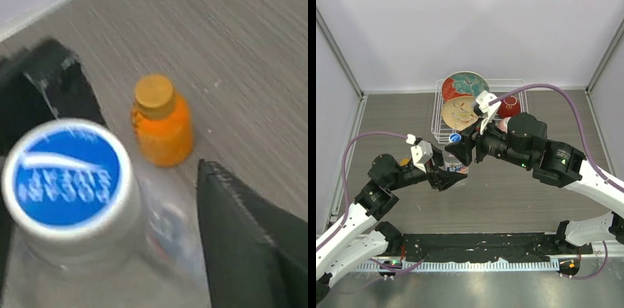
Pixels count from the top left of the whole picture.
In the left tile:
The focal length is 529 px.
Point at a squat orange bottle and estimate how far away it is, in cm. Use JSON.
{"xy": [162, 123], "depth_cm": 52.5}
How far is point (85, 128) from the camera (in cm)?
11.8
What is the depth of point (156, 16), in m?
0.714
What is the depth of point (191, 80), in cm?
65.2
